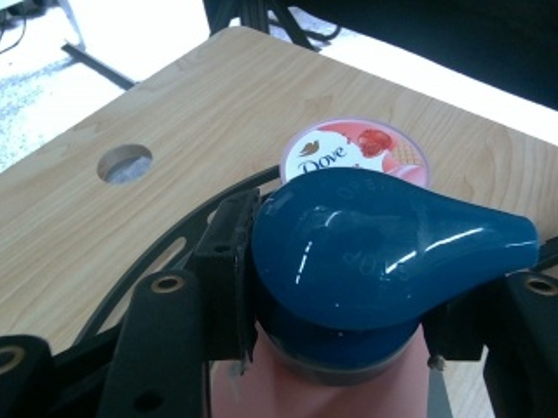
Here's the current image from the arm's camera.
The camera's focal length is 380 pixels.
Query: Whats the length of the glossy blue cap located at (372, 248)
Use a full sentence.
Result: Measured end to end, the glossy blue cap located at (372, 248) is approximately 4.6 centimetres.
